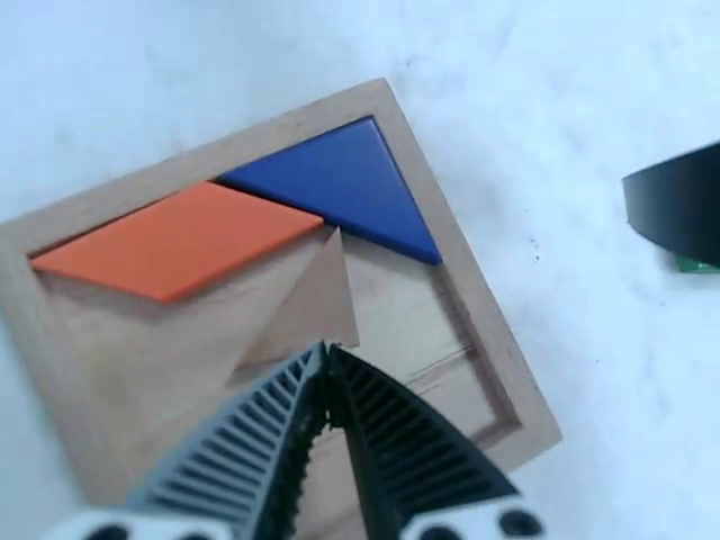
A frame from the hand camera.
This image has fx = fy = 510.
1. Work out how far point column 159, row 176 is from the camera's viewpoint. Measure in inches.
Estimated at 5.4 in.
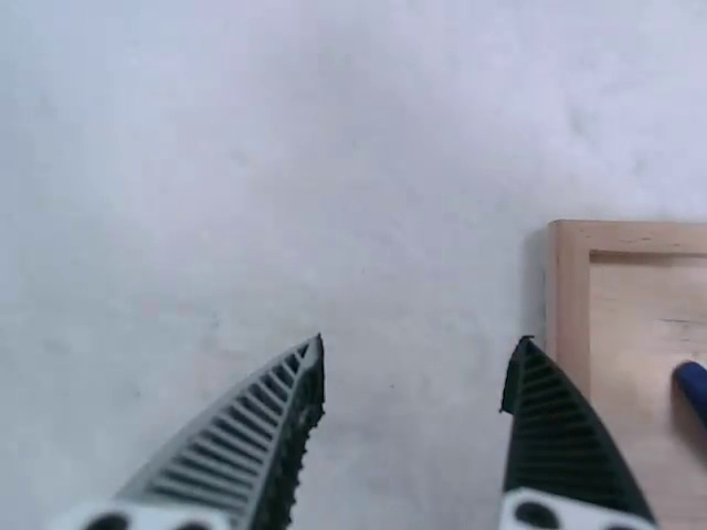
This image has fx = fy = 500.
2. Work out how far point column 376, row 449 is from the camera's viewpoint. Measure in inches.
Estimated at 6.1 in.
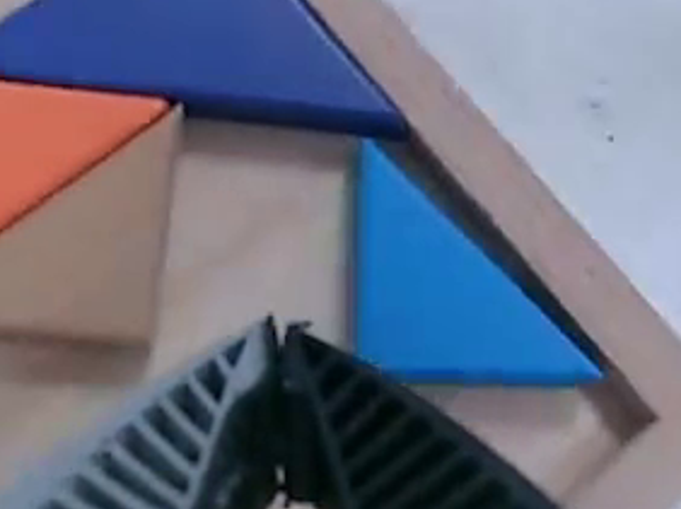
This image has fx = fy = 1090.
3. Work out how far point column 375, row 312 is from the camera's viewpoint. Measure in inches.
Estimated at 5.9 in.
